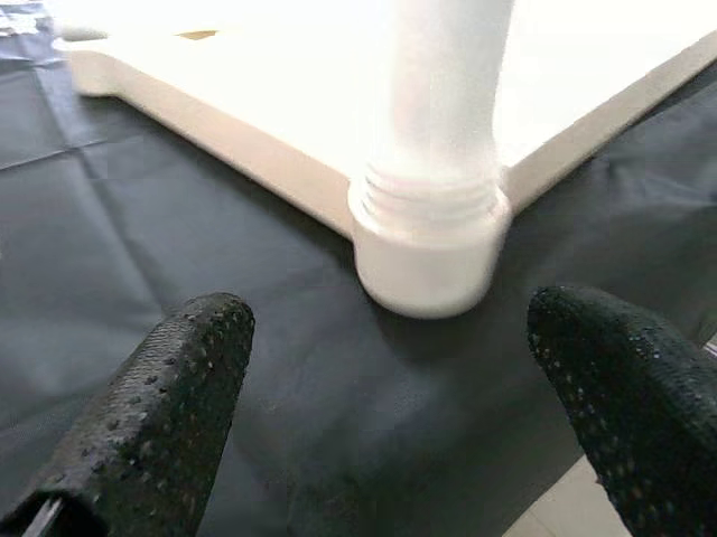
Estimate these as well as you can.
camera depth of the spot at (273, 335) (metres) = 0.16
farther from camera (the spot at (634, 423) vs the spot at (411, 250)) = spot at (411, 250)
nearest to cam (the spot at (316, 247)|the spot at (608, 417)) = spot at (608, 417)
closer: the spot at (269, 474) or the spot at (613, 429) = spot at (613, 429)
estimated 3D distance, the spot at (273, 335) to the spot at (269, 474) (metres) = 0.05
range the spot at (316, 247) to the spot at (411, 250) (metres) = 0.06
